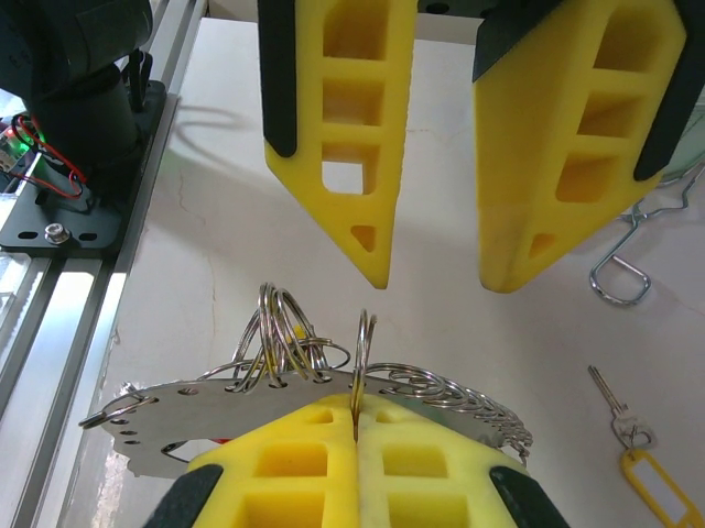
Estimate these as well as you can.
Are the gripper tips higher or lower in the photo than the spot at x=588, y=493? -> higher
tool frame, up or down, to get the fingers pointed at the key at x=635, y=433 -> down
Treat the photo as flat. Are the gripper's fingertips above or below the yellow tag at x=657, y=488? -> above
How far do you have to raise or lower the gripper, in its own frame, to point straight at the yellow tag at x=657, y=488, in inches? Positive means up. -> -5.6
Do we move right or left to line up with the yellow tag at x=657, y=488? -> right
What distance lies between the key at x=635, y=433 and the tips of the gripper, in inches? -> 9.4
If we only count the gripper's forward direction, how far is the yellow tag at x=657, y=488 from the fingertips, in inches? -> 3.4
